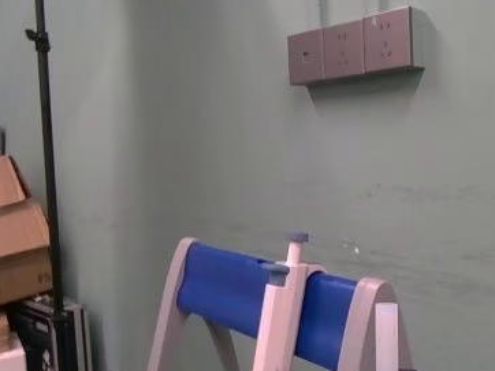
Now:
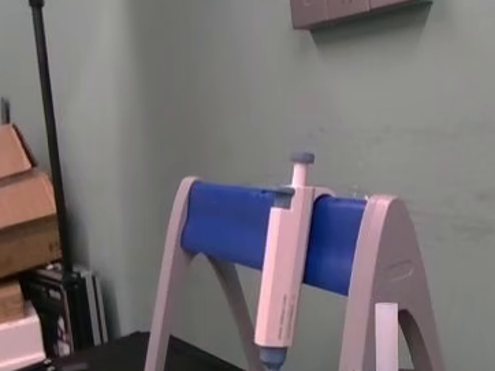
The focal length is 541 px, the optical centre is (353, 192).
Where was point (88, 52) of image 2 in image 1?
[88, 89]
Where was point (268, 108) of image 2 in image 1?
[264, 157]
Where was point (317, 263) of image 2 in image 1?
[309, 337]
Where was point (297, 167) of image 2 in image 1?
[292, 246]
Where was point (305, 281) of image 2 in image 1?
[296, 353]
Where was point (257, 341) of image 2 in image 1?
out of view
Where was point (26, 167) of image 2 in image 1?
[20, 198]
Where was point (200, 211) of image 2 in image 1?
[197, 273]
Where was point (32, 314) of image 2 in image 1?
[17, 346]
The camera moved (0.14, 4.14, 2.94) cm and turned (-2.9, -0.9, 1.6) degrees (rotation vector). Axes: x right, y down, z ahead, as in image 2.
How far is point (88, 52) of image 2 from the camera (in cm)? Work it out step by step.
Same point in image 1: (88, 89)
Lens distortion: small
With the camera's turn undone = (88, 89) rotated by (2.9, 0.9, -1.6) degrees = (93, 69)
Shift in y = 69 - 52 = 17 px
Pixels from centre = 69 - 192 = -123 px
Depth = (focal length · move down - pixels from centre · move ahead) / shift = (541 · 4.14 - (-123) · 2.94) / 17 = (2239.74 - (-361.62)) / 17 = 2601.36 / 17 = 153.0 cm
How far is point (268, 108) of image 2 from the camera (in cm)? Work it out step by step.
Same point in image 1: (264, 157)
Lens distortion: small
With the camera's turn undone = (264, 157) rotated by (2.9, 0.9, -1.6) degrees = (271, 132)
Shift in y = 132 - 108 = 24 px
Pixels from centre = 132 - 192 = -60 px
Depth = (focal length · move down - pixels from centre · move ahead) / shift = (541 · 4.14 - (-60) · 2.94) / 24 = (2239.74 - (-176.4)) / 24 = 2416.14 / 24 = 100.7 cm
